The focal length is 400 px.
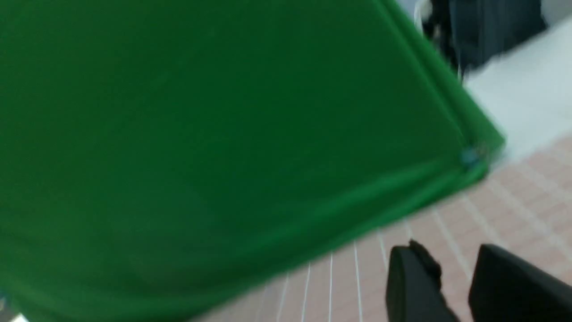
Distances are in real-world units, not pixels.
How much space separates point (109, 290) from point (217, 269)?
0.22 meters

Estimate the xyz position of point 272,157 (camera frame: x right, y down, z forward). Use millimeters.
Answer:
(-35, -18, 656)

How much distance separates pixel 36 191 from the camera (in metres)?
0.68

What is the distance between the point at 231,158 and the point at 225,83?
0.12 metres

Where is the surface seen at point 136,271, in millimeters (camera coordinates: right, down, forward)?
(-295, 194, 764)

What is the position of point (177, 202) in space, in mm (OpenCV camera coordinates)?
(-200, 58, 696)

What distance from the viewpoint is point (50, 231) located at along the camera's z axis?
0.72 metres

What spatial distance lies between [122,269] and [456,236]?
590mm

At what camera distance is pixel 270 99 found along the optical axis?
0.61 meters

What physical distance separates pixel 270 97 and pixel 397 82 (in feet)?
0.62

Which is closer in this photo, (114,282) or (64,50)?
(64,50)

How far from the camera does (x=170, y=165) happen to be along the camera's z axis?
0.66 meters

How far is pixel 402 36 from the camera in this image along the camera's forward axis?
0.57 metres

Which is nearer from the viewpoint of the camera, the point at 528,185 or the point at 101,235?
the point at 528,185

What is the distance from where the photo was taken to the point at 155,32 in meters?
0.56

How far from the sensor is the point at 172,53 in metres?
0.57

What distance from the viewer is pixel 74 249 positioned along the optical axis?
29.22 inches

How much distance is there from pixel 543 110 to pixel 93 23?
0.72 m

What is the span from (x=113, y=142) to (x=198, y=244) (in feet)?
0.76

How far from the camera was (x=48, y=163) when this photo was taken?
65.8cm
